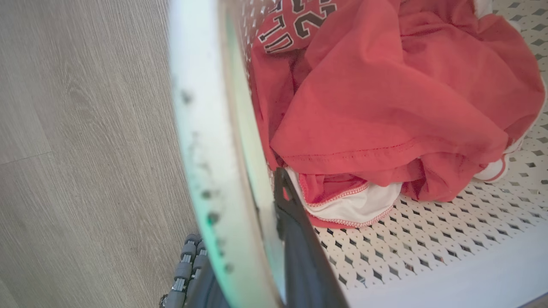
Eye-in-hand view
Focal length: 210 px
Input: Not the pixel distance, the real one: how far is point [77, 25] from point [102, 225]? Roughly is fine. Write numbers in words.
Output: three hundred thirty-seven millimetres
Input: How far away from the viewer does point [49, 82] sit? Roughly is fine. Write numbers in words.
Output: three hundred fourteen millimetres
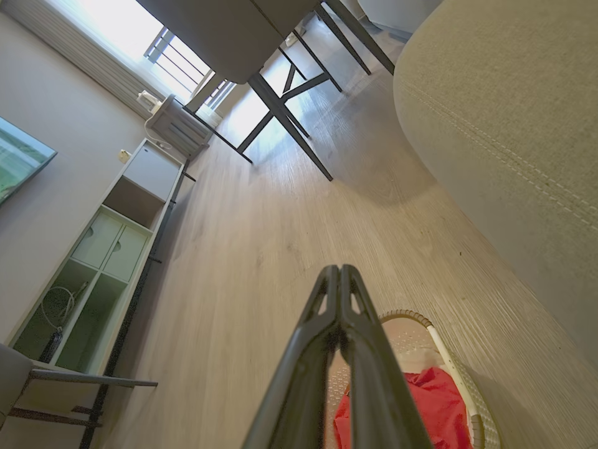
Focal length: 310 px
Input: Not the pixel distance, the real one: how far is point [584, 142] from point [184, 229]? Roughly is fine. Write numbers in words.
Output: two thousand three hundred forty-four millimetres
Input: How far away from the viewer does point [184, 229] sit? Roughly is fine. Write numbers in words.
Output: two thousand two hundred ninety-six millimetres
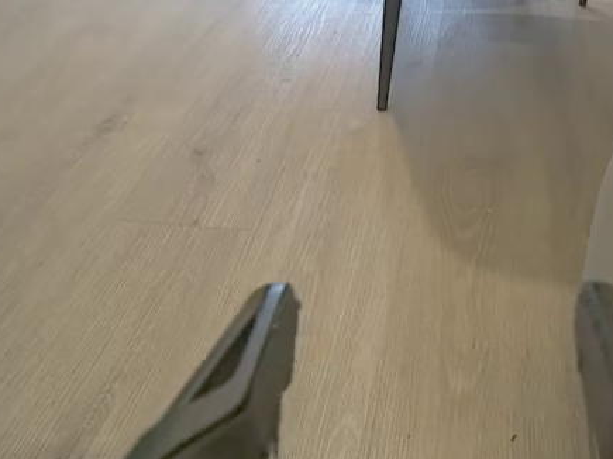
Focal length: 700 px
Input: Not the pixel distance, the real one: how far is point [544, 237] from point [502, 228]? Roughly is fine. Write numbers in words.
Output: fifty-two millimetres
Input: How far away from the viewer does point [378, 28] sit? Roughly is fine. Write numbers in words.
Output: one thousand two hundred ninety-seven millimetres
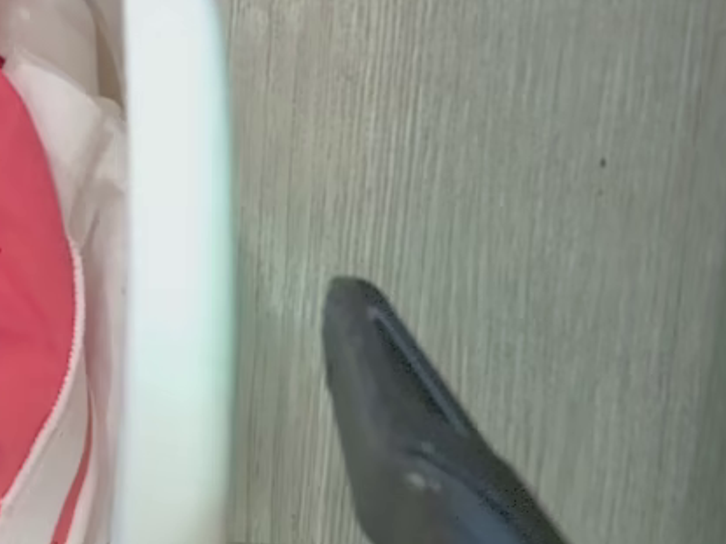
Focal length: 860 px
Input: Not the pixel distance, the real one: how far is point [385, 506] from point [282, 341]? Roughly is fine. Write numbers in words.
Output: one hundred seventy-five millimetres
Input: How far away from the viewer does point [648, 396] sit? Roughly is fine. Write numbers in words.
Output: two hundred seventy-three millimetres
